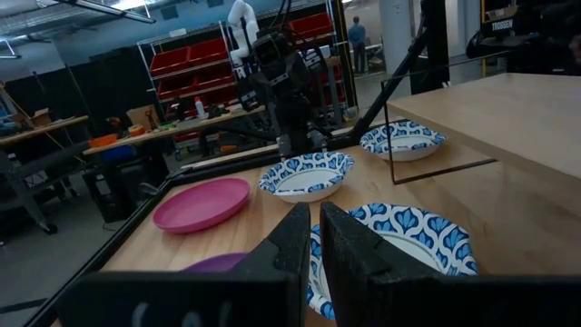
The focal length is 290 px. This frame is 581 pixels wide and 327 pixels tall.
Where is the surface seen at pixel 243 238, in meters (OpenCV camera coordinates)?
(-0.077, 0.114, 0.468)

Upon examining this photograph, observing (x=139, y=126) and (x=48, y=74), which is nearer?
(x=139, y=126)

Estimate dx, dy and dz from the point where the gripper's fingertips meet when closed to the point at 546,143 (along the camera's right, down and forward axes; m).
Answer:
(0.179, -0.036, 0.107)

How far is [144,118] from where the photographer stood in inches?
126.71

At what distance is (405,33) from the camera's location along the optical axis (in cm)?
365.8

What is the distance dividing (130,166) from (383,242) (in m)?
3.230

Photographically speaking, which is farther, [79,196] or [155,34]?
[155,34]

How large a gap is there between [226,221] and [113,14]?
4.979 m

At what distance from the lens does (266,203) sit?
565 millimetres

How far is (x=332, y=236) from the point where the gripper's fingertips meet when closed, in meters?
0.024

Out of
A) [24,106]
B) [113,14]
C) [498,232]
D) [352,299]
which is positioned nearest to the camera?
[352,299]

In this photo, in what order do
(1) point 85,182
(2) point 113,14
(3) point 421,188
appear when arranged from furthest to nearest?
(2) point 113,14 > (1) point 85,182 > (3) point 421,188

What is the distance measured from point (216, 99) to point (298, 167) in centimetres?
360.7

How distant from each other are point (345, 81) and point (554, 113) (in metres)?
3.597

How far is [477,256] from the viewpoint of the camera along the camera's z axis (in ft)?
1.056

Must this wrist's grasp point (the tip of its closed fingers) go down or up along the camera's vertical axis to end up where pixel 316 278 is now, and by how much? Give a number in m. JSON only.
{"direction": "down", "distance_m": 0.105}

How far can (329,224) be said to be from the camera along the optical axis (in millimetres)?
90

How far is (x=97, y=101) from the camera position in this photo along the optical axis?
4.016 metres

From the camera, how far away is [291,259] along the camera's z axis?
65mm

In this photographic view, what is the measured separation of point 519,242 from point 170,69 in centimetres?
433.3

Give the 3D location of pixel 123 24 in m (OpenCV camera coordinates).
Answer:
(-2.503, -2.117, 4.325)

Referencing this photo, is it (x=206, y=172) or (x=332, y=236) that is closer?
(x=332, y=236)

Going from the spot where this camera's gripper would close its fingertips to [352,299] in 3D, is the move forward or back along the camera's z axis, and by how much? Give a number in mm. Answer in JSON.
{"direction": "back", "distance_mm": 38}

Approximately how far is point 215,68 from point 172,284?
4.284m

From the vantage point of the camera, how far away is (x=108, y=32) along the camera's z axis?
432.4 cm

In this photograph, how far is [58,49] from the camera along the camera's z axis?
168.65 inches

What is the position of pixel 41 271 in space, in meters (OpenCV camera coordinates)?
(-2.011, 0.837, 2.331)
